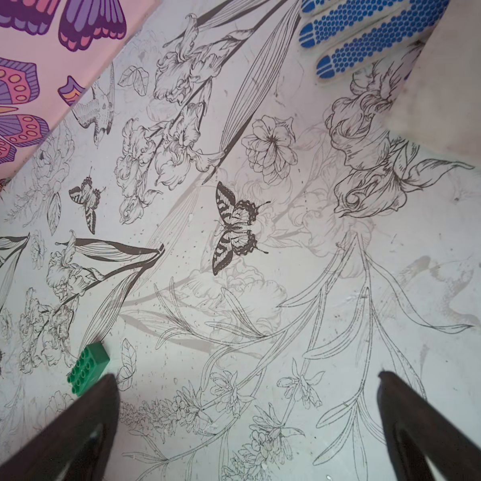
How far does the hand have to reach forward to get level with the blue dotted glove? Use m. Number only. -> 0.203
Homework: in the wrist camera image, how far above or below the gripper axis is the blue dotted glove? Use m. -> 0.131 up
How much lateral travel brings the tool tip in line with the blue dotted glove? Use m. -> 0.092 right
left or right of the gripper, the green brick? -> left
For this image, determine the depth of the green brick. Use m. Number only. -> 0.353
